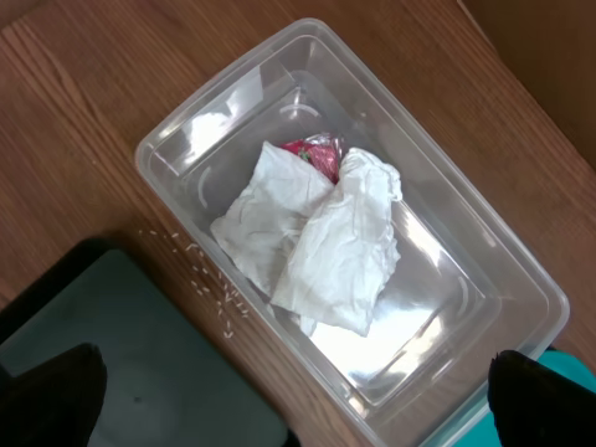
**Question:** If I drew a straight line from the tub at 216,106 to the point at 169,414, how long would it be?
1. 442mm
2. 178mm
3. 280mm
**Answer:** 3

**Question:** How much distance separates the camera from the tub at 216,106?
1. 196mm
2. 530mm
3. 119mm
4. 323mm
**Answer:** 4

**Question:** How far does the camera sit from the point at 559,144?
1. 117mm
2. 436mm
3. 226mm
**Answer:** 2

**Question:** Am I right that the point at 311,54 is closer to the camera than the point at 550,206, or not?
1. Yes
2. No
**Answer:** 1

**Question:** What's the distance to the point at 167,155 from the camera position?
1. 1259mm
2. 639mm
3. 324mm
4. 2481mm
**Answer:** 3

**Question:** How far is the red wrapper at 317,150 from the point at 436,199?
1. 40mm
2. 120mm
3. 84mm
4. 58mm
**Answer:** 2

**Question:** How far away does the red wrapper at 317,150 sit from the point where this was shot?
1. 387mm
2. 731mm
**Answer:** 1

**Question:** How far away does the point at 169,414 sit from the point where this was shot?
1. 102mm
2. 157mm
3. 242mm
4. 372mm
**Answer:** 4

